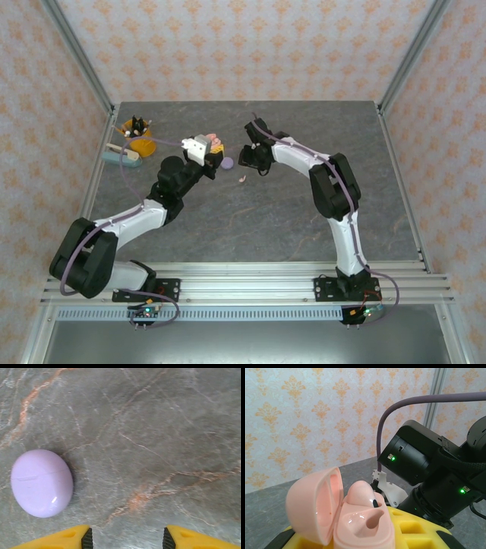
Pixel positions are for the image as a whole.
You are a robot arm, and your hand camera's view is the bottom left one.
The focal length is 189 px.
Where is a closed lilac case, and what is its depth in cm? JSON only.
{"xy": [42, 482], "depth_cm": 12.4}
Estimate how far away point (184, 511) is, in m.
0.11
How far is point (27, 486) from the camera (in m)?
0.13
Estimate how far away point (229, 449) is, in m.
0.10
